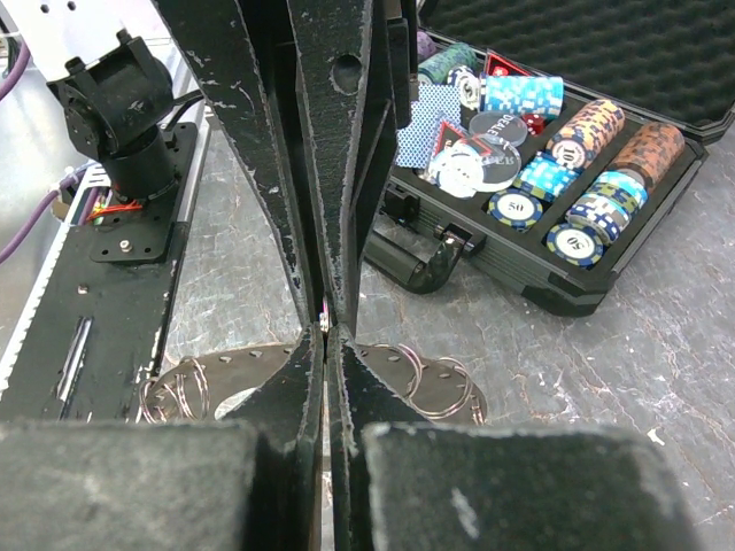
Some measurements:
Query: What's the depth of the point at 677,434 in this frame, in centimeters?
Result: 34.3 cm.
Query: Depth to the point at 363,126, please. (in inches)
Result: 6.3 in.
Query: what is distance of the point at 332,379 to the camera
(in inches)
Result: 3.9 in.
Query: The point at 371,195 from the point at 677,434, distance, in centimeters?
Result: 29.5 cm.
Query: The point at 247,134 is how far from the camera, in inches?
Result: 5.2 in.
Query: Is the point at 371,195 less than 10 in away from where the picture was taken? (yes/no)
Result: Yes.
